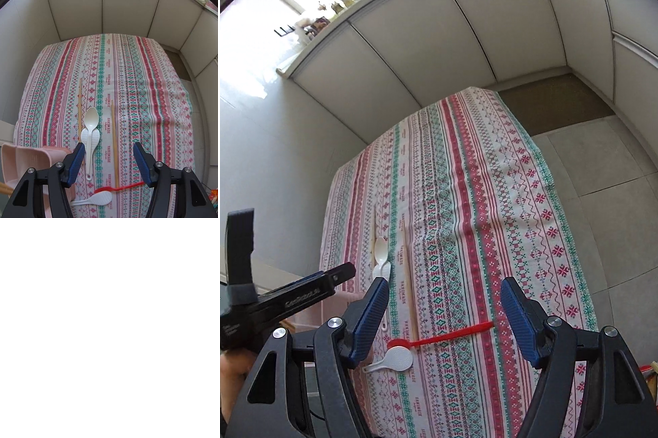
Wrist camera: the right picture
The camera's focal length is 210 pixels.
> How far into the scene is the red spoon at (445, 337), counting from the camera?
0.270m.
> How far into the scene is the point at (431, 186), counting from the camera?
0.411m.
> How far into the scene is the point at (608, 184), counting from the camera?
0.497m.
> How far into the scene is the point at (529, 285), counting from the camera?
0.249m.
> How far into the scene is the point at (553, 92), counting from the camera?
0.739m.
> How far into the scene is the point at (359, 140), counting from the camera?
1.070m.
